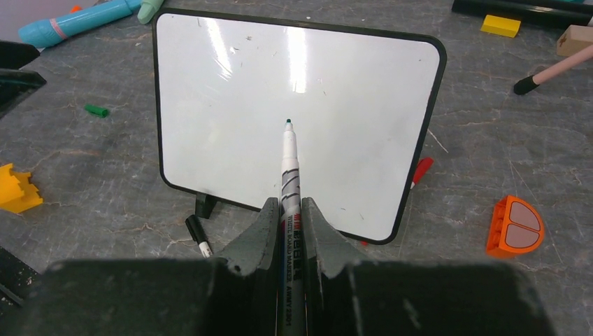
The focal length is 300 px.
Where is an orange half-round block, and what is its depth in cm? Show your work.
Location: (515, 237)
Edges: (511, 257), (523, 200)
Size in the image = √((523 − 511)² + (257 − 200)²) = 58 px
Actual size ≈ 6.3 cm
Depth = focal length × actual size / size in the image = 300 × 6.3 / 58 = 32.6 cm
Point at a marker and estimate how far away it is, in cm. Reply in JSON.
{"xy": [291, 297], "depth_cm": 10.5}
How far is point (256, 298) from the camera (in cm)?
6.2
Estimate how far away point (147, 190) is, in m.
0.418
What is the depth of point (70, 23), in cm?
57.1
